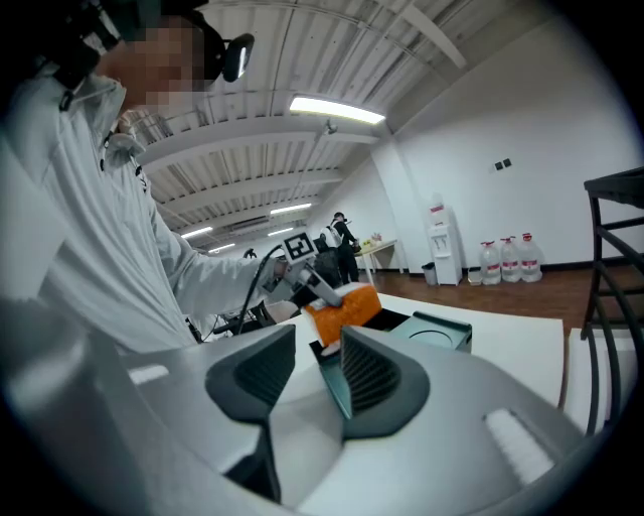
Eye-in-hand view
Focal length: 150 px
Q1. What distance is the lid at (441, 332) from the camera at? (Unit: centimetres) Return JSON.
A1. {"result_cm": 20.5}

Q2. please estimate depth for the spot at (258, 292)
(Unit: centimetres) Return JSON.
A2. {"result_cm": 27.6}

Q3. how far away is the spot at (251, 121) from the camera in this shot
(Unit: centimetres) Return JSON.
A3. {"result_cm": 132.5}

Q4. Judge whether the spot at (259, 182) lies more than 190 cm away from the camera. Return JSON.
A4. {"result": true}

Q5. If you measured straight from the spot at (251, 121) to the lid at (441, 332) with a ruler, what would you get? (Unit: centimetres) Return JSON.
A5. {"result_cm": 226.1}

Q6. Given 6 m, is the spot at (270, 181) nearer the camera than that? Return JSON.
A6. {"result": true}

